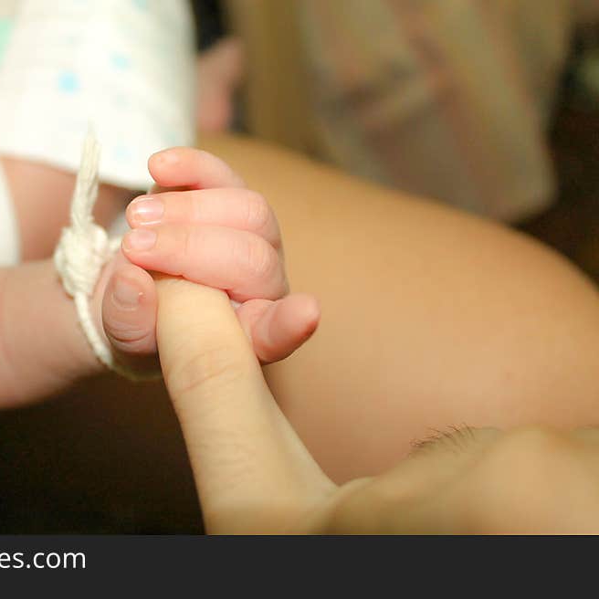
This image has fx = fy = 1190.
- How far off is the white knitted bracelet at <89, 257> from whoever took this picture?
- roughly 11.5 inches
